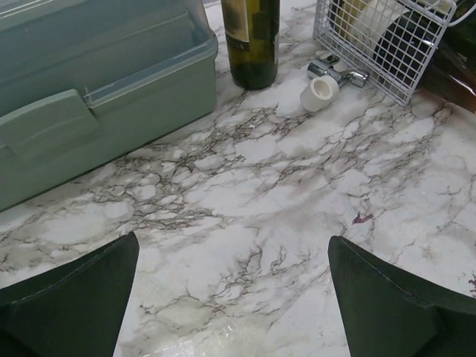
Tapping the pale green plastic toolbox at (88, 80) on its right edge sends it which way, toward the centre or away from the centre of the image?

away from the centre

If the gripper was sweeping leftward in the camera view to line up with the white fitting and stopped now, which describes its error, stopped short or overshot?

overshot

